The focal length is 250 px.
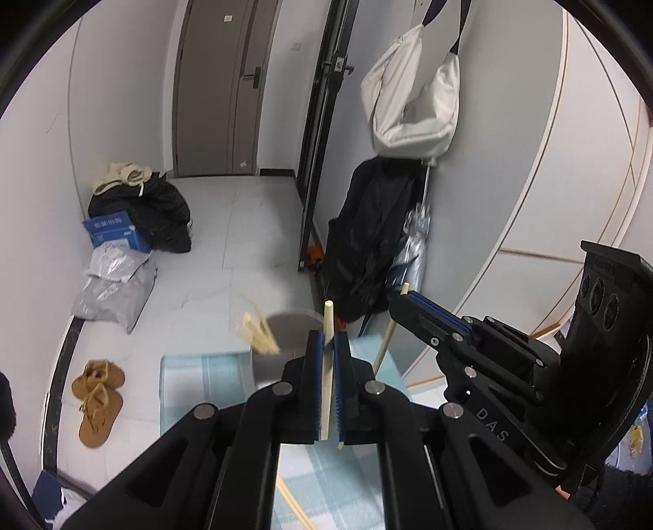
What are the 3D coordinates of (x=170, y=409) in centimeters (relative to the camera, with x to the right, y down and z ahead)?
(-25.9, 21.9, 31.6)

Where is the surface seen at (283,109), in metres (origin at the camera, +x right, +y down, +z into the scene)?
(-0.389, -1.549, 1.903)

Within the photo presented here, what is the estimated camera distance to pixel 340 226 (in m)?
0.70

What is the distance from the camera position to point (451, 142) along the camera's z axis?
1.373 ft

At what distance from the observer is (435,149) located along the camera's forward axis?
40.0cm

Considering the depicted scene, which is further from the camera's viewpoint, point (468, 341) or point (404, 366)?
point (404, 366)

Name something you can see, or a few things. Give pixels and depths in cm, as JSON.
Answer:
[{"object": "grey cup", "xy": [285, 326], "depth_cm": 31.4}]

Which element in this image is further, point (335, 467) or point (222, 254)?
point (222, 254)

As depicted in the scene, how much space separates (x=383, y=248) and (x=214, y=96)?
2.22m

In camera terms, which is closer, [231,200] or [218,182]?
[231,200]

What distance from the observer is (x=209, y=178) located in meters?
2.11

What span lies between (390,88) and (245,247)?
1199 millimetres

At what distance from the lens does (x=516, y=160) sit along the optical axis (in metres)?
0.28

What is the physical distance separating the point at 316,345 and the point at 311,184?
967 mm

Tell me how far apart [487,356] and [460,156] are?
1.407 feet

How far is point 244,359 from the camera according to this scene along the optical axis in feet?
1.42

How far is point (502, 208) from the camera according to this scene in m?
0.33

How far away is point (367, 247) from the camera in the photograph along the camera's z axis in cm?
54.0
